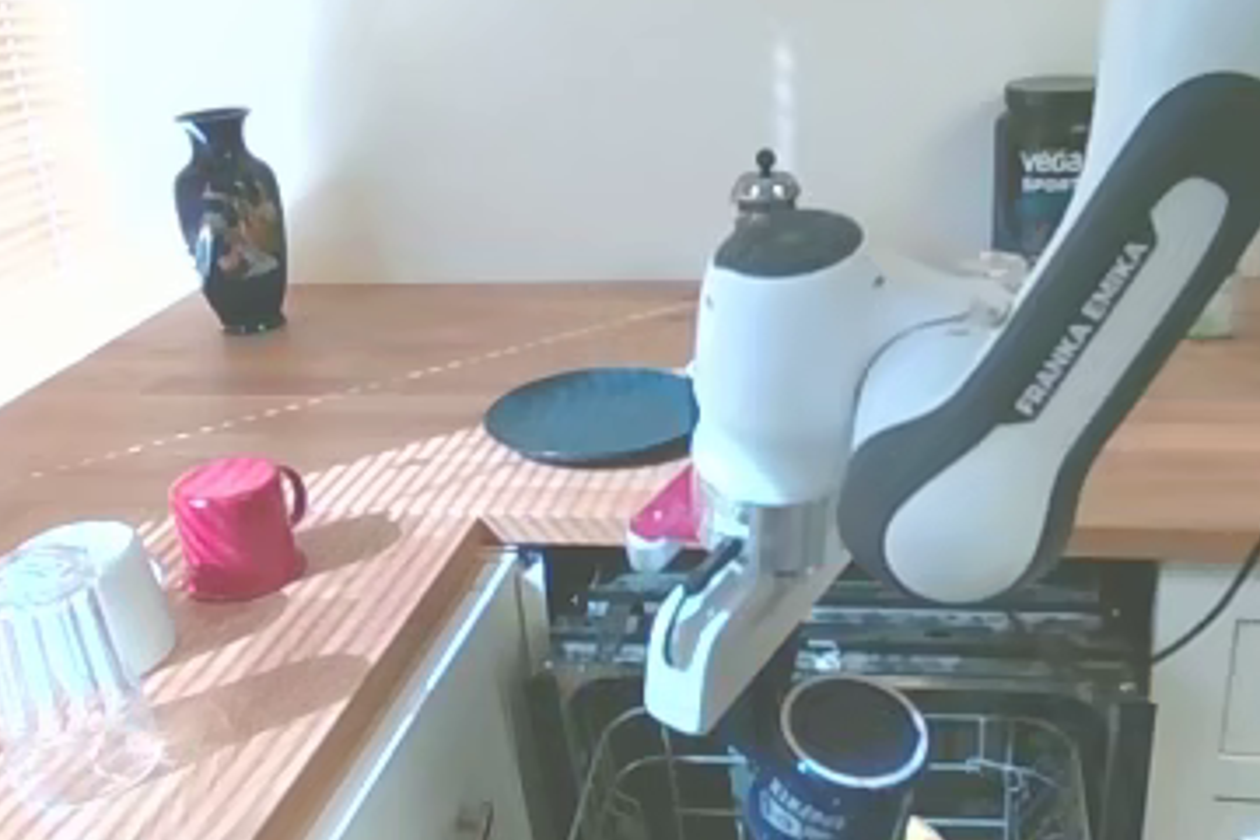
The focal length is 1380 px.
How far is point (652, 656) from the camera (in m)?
0.72
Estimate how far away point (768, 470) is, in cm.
69.2
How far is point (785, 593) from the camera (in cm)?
76.9
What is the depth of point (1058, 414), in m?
0.56
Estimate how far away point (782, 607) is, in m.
0.77
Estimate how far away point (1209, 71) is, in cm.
50.8
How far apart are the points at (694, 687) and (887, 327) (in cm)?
20.9
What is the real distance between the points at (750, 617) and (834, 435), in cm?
11.9
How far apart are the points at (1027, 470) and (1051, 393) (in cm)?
3.5
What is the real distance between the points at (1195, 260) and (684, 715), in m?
0.35
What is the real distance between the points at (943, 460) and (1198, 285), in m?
0.12
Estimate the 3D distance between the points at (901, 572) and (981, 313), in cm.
14.0
